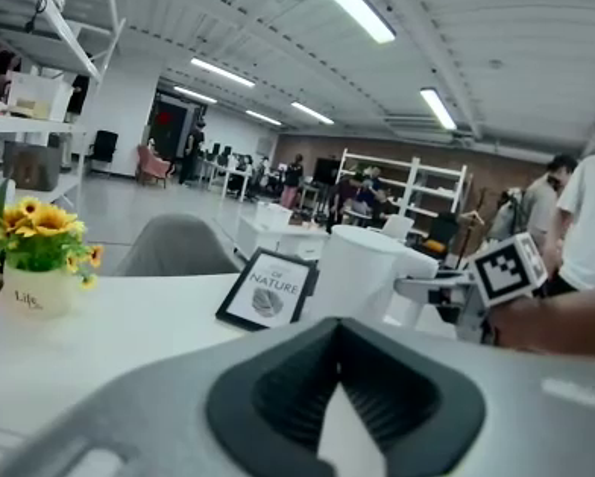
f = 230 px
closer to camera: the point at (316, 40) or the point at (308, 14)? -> The point at (308, 14).
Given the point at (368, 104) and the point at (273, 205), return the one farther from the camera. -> The point at (368, 104).
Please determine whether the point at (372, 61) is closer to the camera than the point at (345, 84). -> Yes.
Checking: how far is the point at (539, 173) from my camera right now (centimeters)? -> Approximately 244 cm.
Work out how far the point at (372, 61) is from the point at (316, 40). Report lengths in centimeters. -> Approximately 83 cm.
